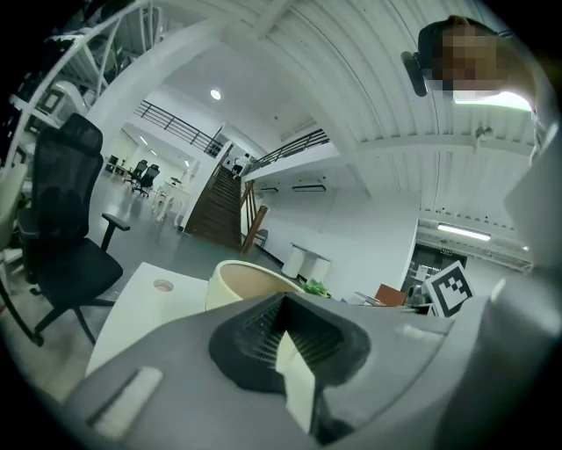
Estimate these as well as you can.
The camera is separated from the spot at x=196, y=168 by 2.9 meters.
The distance between the camera and the spot at x=180, y=159 comes out to 3.8 meters.
Given the spot at x=164, y=206 and the spot at x=354, y=148, the farther one from the lens is the spot at x=164, y=206.
